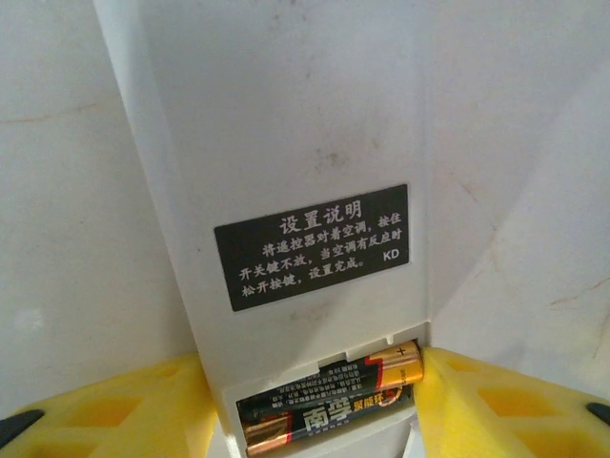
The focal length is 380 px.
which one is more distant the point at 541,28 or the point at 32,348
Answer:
That would be the point at 541,28.
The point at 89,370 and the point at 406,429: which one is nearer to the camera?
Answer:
the point at 89,370
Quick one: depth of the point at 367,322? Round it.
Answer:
8 centimeters from the camera.
